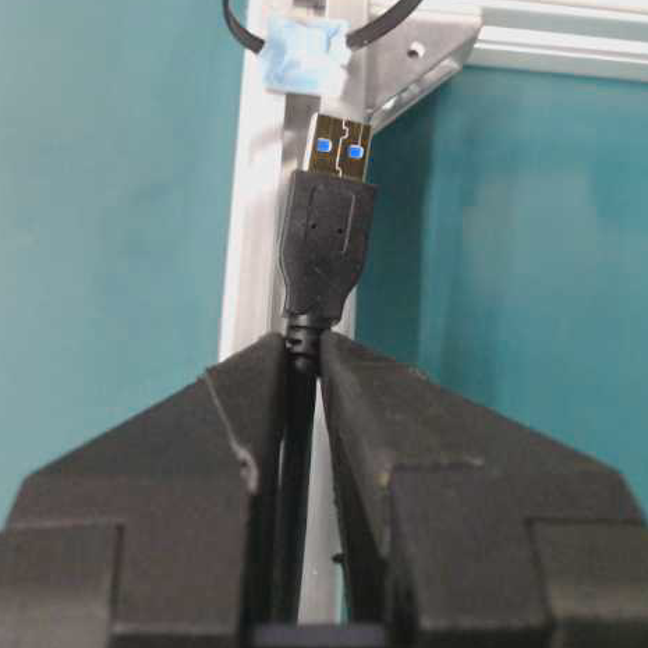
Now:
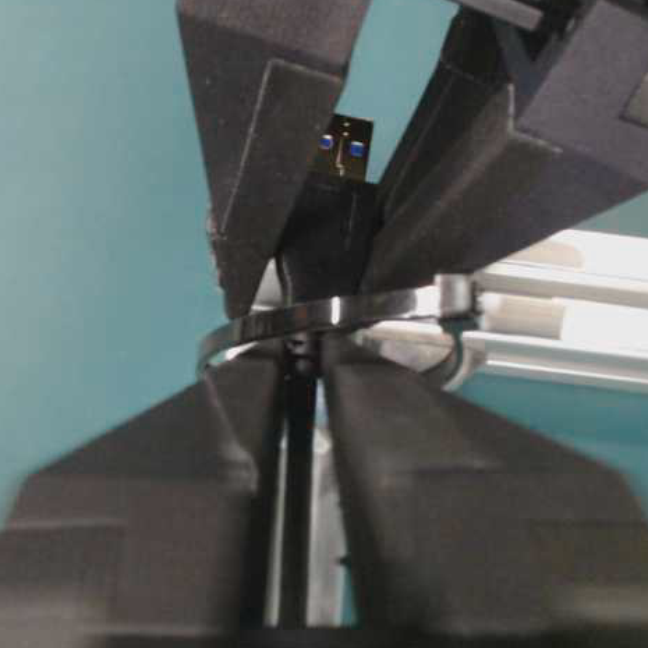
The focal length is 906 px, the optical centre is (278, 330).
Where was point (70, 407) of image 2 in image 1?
[115, 97]
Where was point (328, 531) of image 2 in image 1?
hidden
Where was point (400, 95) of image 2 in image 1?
out of view
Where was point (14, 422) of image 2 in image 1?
[66, 110]
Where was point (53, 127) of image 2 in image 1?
out of view
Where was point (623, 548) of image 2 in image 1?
on the gripper
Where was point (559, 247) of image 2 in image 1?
out of view
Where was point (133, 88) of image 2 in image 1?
out of view
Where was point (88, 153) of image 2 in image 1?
out of view
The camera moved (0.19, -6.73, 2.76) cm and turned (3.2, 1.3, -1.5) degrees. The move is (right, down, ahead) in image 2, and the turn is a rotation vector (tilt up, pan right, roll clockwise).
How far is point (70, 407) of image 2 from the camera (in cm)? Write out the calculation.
In image 1: (115, 97)
Lens distortion: small
With the camera's turn undone = (115, 97) rotated by (-3.2, -1.3, 1.5) degrees = (101, 145)
Disparity in y = 145 - 407 = -262 px
Pixels from centre = 145 - 330 = -185 px
Depth = (focal length × move down - pixels from centre × move ahead) / disparity = (906 × (-6.73) - (-185) × 2.76) / (-262) = (-6097.38 - (-510.6)) / (-262) = -5586.78 / (-262) = 21.3 cm
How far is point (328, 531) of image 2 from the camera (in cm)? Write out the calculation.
In image 1: hidden, so can't triangulate
Estimated depth ≈ 19.0 cm
